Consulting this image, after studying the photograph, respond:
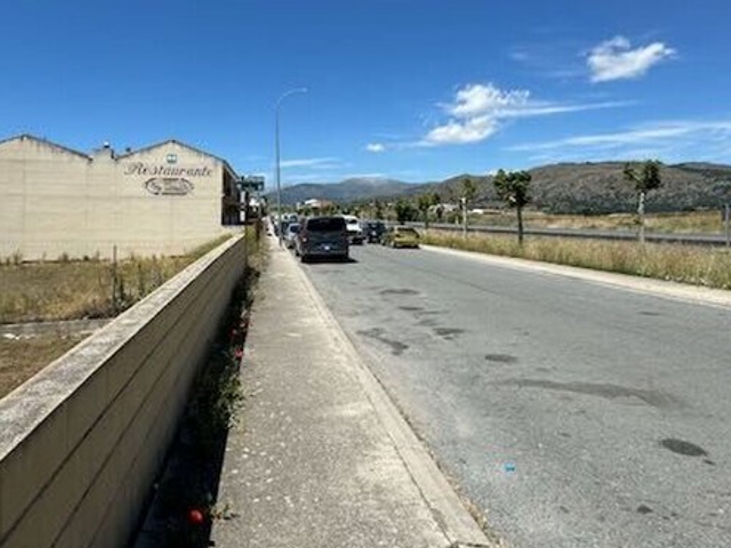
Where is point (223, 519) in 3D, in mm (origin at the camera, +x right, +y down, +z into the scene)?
(-891, 1520, 4575)

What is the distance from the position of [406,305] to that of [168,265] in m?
9.16

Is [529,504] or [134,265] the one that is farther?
[134,265]

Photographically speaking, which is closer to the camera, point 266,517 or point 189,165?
point 266,517

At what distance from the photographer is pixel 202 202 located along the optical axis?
49129 mm

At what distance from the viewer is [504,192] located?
39.0 metres

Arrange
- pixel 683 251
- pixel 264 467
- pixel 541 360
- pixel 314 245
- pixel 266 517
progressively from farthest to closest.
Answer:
pixel 314 245 → pixel 683 251 → pixel 541 360 → pixel 264 467 → pixel 266 517

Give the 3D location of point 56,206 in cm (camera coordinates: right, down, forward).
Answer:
(-2020, -439, 4582)

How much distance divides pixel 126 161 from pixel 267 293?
34190mm

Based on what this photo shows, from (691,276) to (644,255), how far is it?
3.15 meters

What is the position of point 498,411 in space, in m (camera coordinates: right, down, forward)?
(1.28, 1.32, 7.11)

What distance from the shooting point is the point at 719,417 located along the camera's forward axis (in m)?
6.77

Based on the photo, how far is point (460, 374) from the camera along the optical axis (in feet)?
28.7

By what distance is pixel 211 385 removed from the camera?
25.1 feet

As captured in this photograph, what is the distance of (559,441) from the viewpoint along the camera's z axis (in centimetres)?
617

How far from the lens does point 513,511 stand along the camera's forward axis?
15.7 feet

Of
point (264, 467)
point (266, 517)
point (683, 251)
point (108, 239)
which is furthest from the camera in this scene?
point (108, 239)

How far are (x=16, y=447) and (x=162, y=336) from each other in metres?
3.07

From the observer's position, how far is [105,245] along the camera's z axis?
47.0 metres

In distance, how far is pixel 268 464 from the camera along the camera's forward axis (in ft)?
18.2

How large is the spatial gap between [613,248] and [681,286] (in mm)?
6996

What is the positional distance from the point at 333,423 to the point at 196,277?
2.53 m

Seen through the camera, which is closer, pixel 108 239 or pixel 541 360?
pixel 541 360
